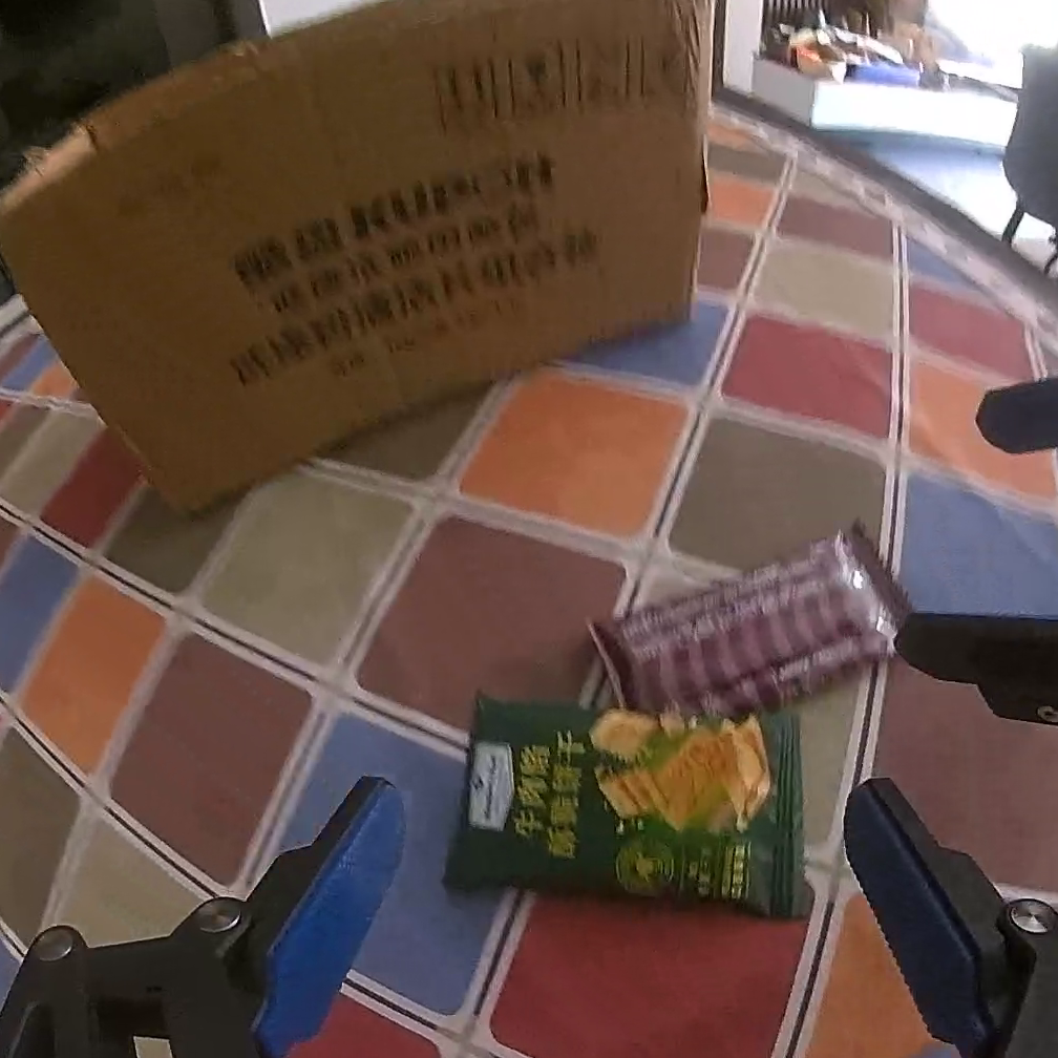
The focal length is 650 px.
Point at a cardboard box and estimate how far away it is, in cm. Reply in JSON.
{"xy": [355, 218], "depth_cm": 15.5}
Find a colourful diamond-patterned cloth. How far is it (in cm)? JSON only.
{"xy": [81, 706], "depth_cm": 17.8}
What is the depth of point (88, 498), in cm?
22.9
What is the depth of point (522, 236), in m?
0.188
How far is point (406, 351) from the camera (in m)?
0.207
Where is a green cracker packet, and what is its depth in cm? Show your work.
Location: (588, 801)
Edges: (627, 894), (644, 714)
Size in the image = √((644 - 627)² + (894 - 714)²) = 181 px
Physical size ≈ 4.4 cm
Distance = focal length · physical size / size in the image = 650 · 4.4 / 181 = 15.8 cm
